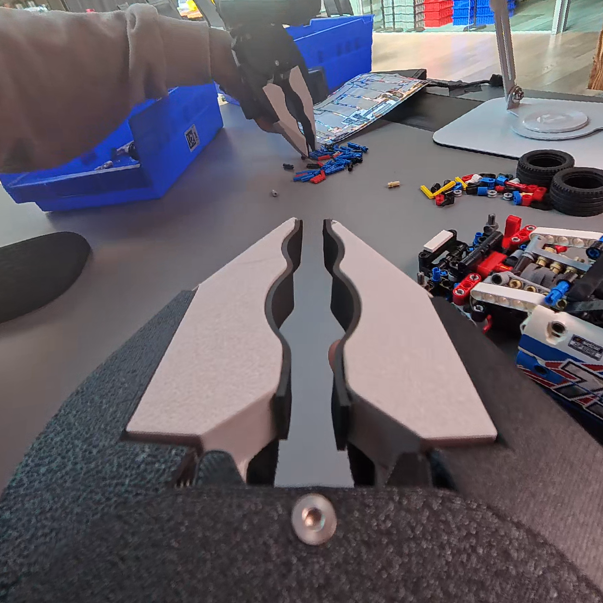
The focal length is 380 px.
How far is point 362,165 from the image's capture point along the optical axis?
1.406 ft

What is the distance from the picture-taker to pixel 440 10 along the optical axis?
13.310ft

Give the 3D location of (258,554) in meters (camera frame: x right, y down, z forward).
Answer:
(-0.005, 0.030, 0.051)

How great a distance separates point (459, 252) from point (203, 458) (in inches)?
9.67

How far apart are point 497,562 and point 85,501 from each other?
5.7cm

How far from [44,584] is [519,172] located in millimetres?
385

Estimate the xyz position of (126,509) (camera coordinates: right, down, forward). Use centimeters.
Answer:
(-2.3, 2.7, 5.6)

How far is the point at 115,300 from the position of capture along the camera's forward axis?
342 millimetres

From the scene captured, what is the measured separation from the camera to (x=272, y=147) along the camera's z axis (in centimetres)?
53.4

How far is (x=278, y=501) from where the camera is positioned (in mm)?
55

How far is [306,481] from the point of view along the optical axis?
0.195 m

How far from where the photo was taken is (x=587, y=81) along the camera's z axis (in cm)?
209.4

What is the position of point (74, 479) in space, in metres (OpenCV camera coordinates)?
(-0.034, 0.026, 0.063)

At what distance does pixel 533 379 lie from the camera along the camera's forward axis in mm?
190

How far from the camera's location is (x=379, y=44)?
4.182m
